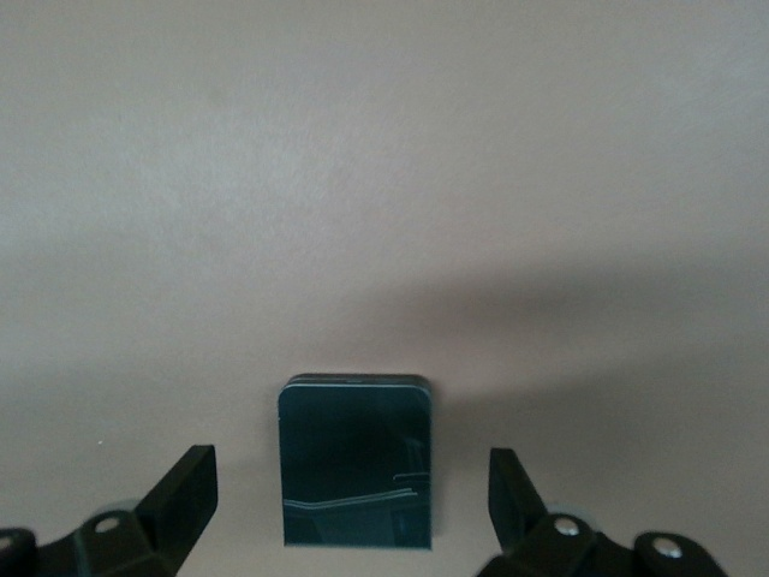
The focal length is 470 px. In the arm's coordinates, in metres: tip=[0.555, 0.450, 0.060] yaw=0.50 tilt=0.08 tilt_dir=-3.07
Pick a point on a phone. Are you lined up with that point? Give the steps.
Phone: at (356, 432)
Spot straight below the gripper: (371, 411)
Offset right in the image ≈ -0.007 m
Offset up in the image ≈ -0.010 m
Image right, in the arm's axes = (cos(yaw), sin(yaw)) = (cos(0.50), sin(0.50)) = (0.878, 0.479)
Image up, in the arm's axes = (-sin(yaw), cos(yaw)) = (-0.479, 0.878)
Move = offset right × image right + offset up × image up = -0.007 × (0.878, 0.479) + (-0.010) × (-0.479, 0.878) = (-0.001, -0.012) m
Goal = tip + move = (0.555, 0.450) + (-0.001, -0.012) = (0.554, 0.438) m
Distance to move = √((-0.001)² + (-0.012)²) = 0.012 m
Lined up (within 0.02 m)? 0.012 < 0.02, so yes
